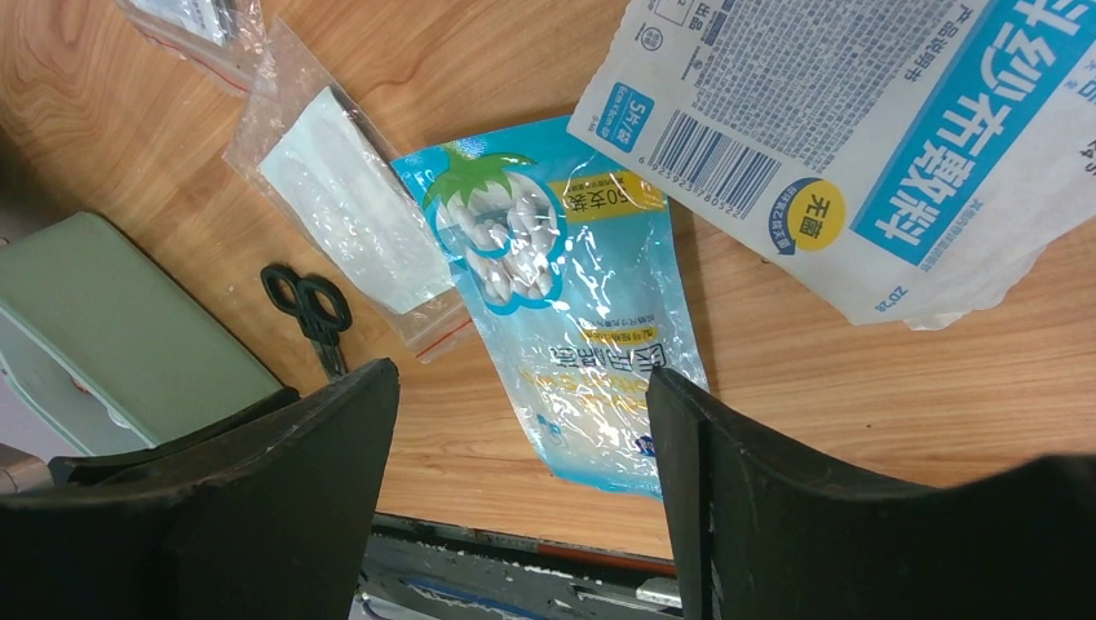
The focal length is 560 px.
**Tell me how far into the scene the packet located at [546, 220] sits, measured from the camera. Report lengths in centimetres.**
Around 17.5 centimetres.

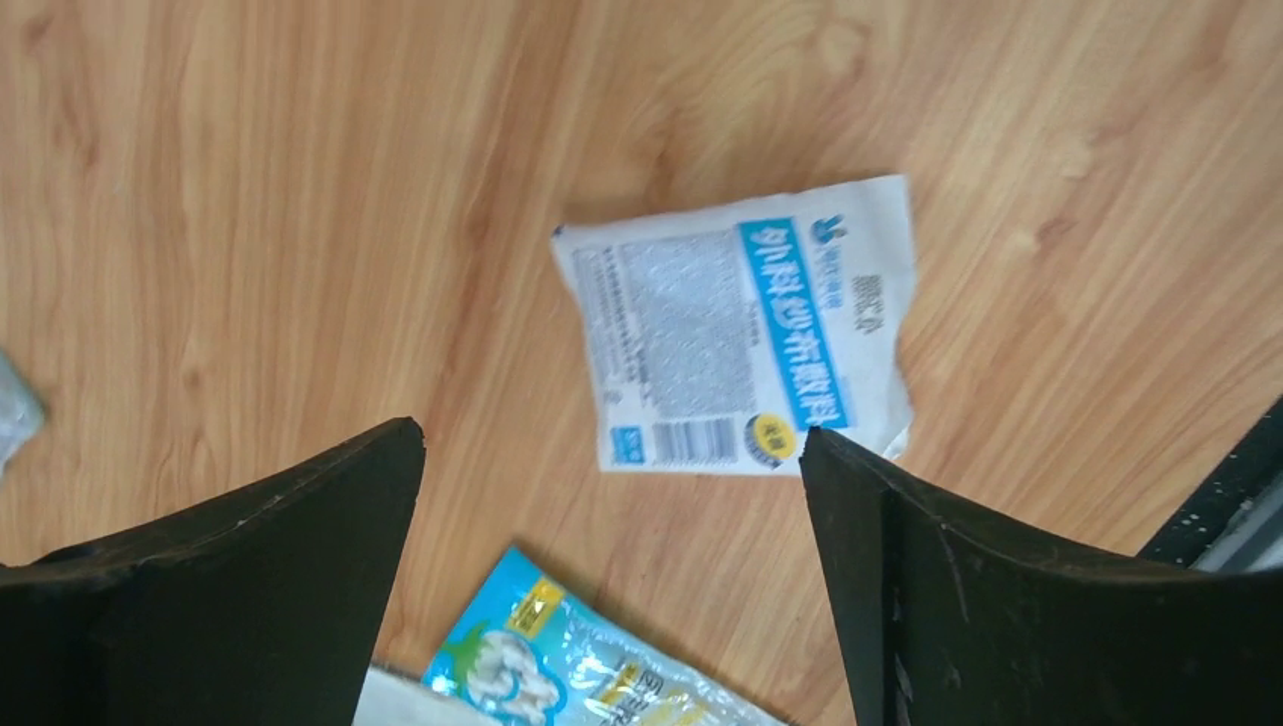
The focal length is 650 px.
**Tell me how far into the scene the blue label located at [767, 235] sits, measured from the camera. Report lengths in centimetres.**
Around 19.2 centimetres.

